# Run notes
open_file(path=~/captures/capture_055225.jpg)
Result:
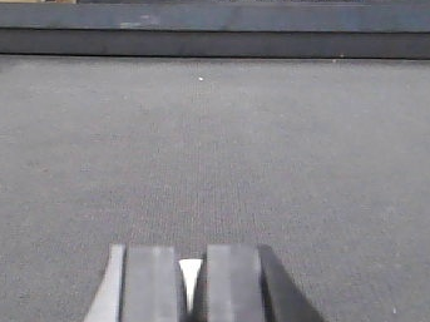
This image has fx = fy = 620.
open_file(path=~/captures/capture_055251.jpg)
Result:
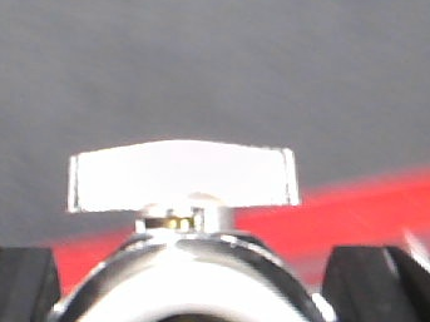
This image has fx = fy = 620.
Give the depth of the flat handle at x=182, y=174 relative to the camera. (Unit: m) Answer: 0.116 meters.
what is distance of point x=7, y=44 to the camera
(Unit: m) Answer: 0.427 meters.
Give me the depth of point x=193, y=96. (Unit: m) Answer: 0.419 meters.
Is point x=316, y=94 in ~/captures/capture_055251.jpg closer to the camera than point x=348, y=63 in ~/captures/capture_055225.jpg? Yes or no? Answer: Yes.
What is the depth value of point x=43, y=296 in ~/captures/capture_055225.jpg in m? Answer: 0.375 meters.
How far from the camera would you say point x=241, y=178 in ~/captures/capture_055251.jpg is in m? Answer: 0.127 meters.
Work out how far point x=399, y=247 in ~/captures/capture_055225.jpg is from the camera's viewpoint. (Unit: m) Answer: 0.433 meters.
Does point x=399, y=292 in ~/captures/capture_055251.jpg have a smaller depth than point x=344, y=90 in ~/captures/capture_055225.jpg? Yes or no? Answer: Yes.
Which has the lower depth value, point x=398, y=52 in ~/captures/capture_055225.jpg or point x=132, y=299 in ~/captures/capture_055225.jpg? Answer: Point x=132, y=299 in ~/captures/capture_055225.jpg.
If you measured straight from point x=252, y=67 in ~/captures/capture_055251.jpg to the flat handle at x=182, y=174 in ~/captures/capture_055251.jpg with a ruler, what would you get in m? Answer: 0.326 meters.
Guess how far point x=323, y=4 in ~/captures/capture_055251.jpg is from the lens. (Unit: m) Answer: 0.462 meters.
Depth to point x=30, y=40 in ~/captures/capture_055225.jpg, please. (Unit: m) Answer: 0.874 meters.
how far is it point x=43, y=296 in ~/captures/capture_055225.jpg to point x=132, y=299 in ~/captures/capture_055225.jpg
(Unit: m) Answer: 0.299 meters.
